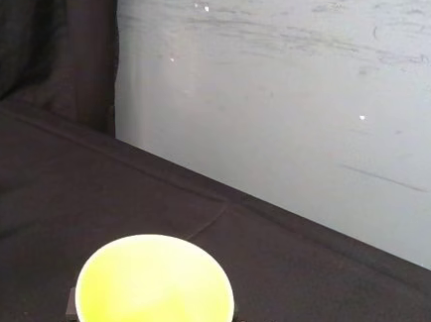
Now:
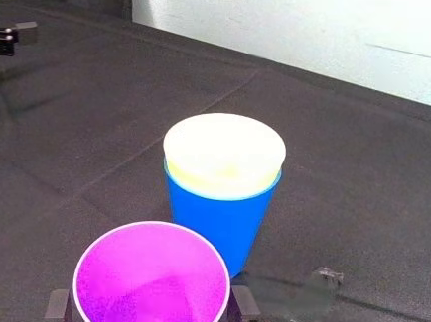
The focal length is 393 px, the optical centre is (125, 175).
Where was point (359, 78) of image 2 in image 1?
[336, 197]
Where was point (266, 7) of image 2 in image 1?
[244, 121]
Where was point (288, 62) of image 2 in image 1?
[267, 174]
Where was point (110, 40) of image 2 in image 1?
[85, 158]
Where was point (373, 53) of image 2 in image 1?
[348, 174]
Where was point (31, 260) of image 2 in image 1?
out of view
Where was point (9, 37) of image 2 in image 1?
out of view
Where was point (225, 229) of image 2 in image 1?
out of view
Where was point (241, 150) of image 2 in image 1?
out of view
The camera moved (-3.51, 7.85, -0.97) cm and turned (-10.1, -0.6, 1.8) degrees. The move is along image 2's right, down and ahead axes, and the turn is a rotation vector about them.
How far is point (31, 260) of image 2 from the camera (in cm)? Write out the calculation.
Match in image 1: out of view, so can't triangulate
Depth ≈ 27.6 cm
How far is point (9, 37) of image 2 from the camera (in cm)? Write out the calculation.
Match in image 1: out of view, so can't triangulate
Depth ≈ 33.9 cm
